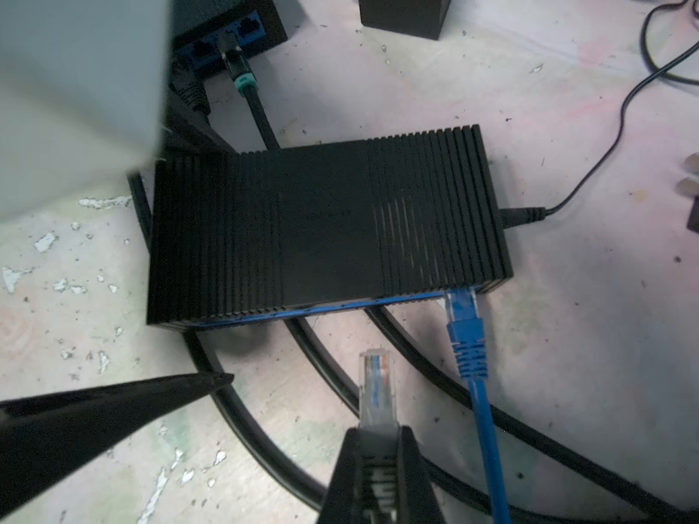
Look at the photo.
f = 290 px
**Question:** Give the depth of the spot at <76, 255> relative to the camera. [mm] A rough figure will do. Number only.
**Answer:** 176

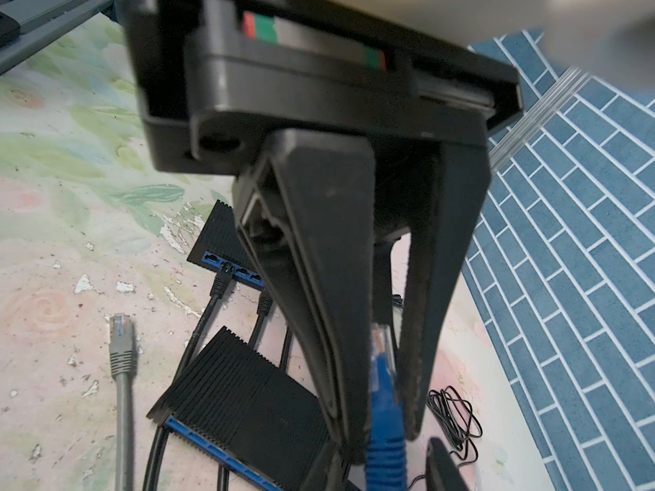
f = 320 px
**Question:** Give the depth of the spot at <44, 483> relative to the camera. [mm] A rough figure will do. Number only.
**Answer:** 191

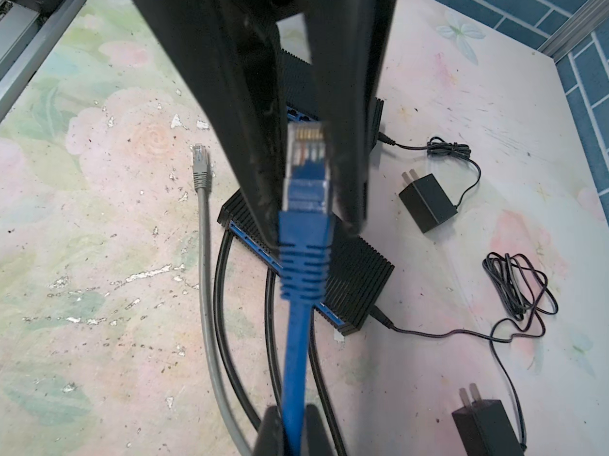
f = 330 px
**Question:** Give the depth of the spot at <520, 105> relative to the camera. [mm] A rough figure will do. Number only.
**Answer:** 543

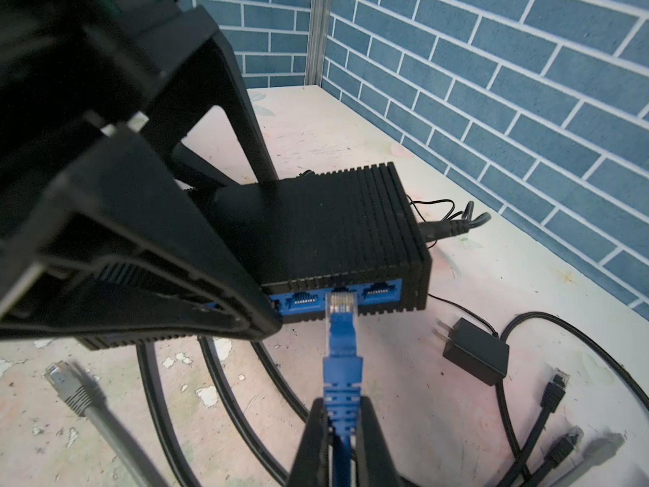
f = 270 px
**Question:** Give the depth of the walls at <534, 106> relative to the camera. [mm] A rough figure will do. Number only.
**Answer:** 399

